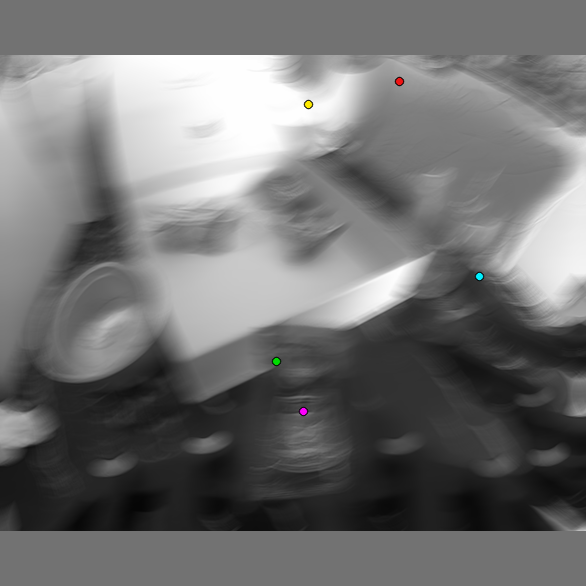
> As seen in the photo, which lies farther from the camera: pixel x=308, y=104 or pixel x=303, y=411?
pixel x=308, y=104
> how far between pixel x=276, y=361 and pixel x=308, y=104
41.2 centimeters
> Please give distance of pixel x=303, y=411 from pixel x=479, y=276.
34.2 centimeters
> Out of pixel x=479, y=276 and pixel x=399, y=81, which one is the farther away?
pixel x=399, y=81
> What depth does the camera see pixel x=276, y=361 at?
11.9 centimeters
